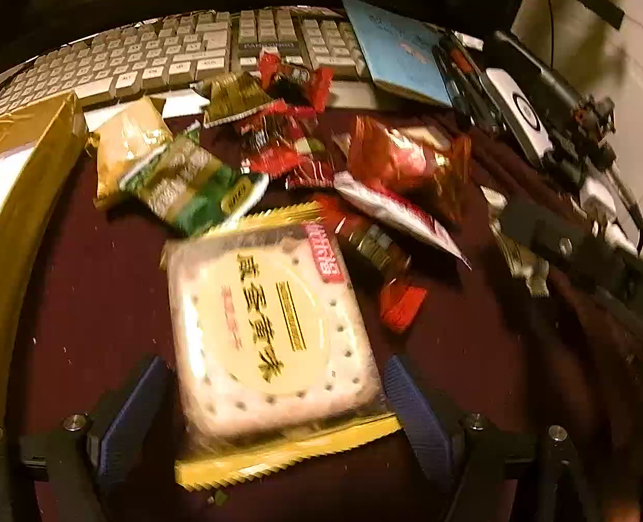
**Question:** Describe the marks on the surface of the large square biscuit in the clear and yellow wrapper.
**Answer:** The biscuit's surface is dotted with small dark holes.

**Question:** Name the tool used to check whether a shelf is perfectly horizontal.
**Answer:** A spirit level.

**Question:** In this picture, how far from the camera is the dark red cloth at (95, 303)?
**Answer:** approx. 119 millimetres

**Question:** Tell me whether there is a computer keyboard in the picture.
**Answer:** Yes, there is.

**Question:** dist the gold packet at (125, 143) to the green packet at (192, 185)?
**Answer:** approx. 62 millimetres

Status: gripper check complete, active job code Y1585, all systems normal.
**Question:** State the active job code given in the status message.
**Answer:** The active job code is Y1585.

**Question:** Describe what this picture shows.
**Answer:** A large square packaged biscuit and several small colourful wrapped snacks lie on a dark red cloth, with a keyboard and a blue booklet behind them and gripper fingers at the bottom edge.

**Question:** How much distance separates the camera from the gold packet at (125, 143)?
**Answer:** approx. 147 millimetres

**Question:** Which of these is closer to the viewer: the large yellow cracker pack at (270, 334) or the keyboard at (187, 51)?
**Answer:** the large yellow cracker pack

